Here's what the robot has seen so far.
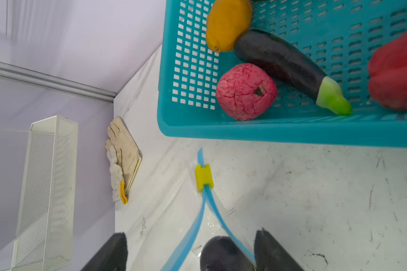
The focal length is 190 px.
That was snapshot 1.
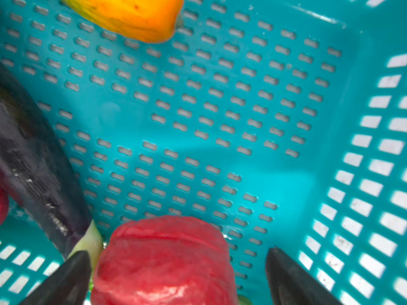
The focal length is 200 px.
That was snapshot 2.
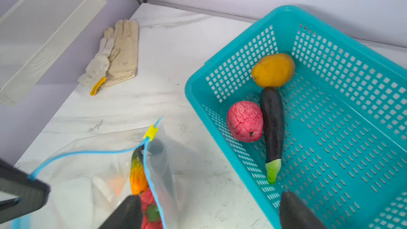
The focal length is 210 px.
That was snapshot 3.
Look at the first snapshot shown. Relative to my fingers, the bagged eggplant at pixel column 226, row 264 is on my right.
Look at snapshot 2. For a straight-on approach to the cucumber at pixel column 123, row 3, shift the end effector 2.1 cm to the left and 10.1 cm up.
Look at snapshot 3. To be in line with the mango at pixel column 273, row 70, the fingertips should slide 12.8 cm to the right.
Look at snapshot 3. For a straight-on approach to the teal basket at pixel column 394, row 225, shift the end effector 22.8 cm to the right and 16.6 cm down.
